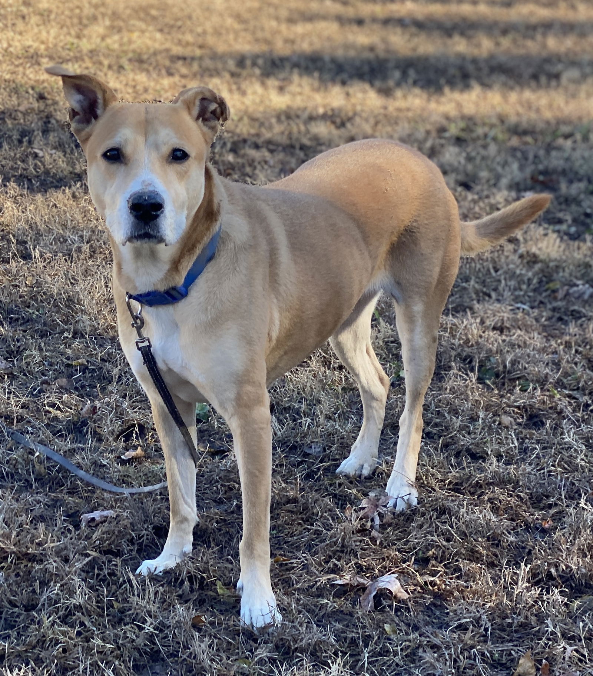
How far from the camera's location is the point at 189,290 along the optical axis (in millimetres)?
3062

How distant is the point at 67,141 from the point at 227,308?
14.9 feet

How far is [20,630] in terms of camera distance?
10.1 ft

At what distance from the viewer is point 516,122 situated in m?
10.2

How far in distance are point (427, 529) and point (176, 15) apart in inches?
415

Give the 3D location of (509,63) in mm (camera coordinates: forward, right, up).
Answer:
(13172, 3680, 4749)

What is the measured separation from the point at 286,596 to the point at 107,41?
813 centimetres

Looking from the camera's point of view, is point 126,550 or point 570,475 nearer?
point 126,550

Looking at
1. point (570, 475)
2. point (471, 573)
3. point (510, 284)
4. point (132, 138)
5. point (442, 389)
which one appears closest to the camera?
point (132, 138)

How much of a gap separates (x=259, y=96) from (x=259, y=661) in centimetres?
769

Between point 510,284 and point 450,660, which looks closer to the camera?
point 450,660

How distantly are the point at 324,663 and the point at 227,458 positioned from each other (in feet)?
4.78

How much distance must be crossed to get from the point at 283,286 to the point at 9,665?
1.87 metres

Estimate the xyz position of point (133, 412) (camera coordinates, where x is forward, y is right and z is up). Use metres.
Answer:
(4.50, -0.96, -0.44)

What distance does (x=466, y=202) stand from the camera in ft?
25.2

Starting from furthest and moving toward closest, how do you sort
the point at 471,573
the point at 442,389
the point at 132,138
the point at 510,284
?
the point at 510,284 > the point at 442,389 > the point at 471,573 > the point at 132,138

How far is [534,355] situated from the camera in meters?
5.39

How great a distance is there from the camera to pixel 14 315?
16.5 ft

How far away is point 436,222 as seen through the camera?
4.15 meters

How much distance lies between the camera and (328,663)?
3.04 meters

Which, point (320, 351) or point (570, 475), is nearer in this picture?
point (570, 475)

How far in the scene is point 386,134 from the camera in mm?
9047

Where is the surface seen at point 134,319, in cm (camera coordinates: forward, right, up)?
(311, -66, 8)
